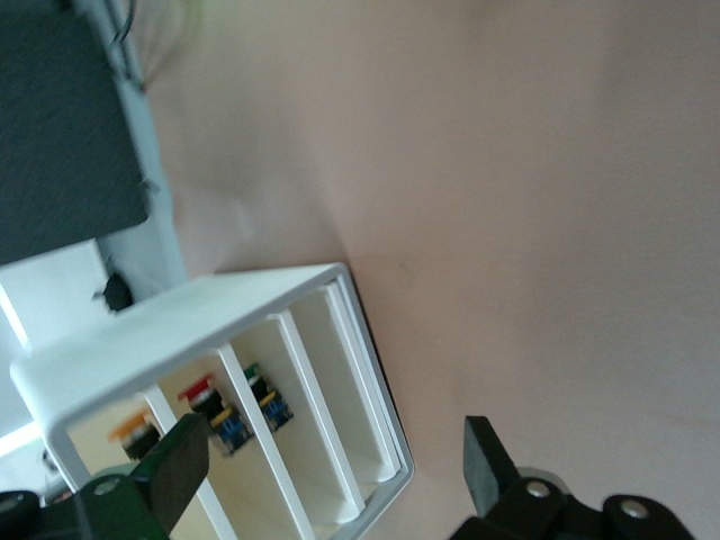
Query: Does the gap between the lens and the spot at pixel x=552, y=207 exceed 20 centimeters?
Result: yes
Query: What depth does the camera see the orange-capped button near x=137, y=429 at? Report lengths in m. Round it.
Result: The depth is 0.37 meters.
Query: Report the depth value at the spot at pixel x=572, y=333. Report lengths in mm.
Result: That's 322 millimeters.
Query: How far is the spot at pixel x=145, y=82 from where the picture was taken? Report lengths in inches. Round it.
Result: 25 inches from the camera.
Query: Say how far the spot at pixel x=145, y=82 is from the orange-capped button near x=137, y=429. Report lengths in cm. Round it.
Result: That's roughly 51 centimeters.
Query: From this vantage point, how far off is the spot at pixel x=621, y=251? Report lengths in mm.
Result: 277 millimeters or so.
